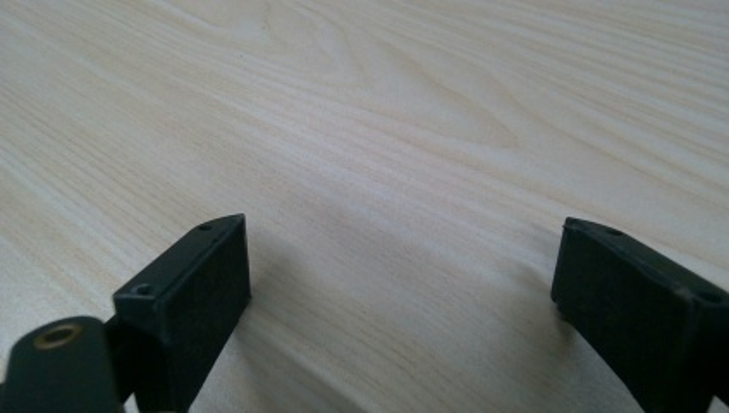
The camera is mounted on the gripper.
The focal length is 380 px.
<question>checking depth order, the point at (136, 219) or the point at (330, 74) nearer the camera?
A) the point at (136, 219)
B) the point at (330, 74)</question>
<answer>A) the point at (136, 219)</answer>
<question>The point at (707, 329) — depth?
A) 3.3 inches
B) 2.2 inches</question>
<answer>B) 2.2 inches</answer>
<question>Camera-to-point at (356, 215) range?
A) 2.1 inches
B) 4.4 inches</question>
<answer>B) 4.4 inches</answer>
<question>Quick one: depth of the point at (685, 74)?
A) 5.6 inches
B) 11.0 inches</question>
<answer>A) 5.6 inches</answer>
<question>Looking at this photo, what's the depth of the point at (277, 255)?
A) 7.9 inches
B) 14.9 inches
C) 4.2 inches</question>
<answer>C) 4.2 inches</answer>
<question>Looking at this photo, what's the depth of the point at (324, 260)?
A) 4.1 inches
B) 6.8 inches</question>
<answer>A) 4.1 inches</answer>
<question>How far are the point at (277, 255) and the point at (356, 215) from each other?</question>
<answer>1.0 inches</answer>
